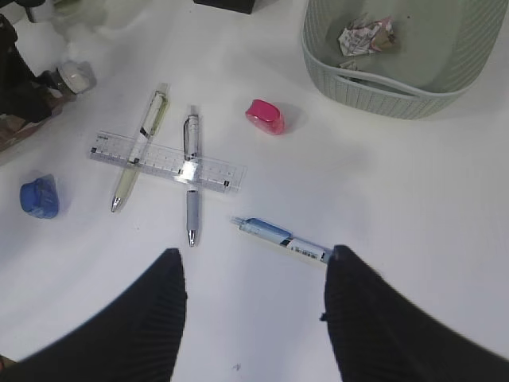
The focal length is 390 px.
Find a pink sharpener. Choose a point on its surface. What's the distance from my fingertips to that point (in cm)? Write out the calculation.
Where the fingertips would meet: at (252, 258), depth ≈ 12.1 cm
Pink sharpener: at (264, 114), depth ≈ 37.6 cm
Forward = object depth − fingertip depth = 37.6 − 12.1 = 25.5 cm
Right of the fingertips ≈ 0.9 cm
Down from the fingertips ≈ -8.5 cm
Distance = √(forward² + right² + down²) = √(25.5² + 0.9² + (-8.5)²) = 26.9 cm
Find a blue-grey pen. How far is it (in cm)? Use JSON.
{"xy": [253, 226], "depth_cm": 37.9}
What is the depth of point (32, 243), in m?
0.416
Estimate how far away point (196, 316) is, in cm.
37.5
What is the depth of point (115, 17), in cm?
46.8
